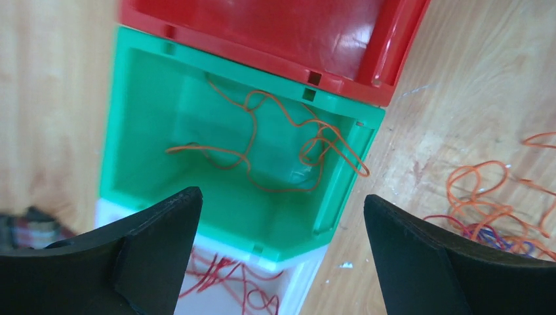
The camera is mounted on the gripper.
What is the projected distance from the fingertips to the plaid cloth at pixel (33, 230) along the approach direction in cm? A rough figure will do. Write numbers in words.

Five centimetres

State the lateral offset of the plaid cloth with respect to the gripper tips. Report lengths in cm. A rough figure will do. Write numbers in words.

Left twenty-eight centimetres

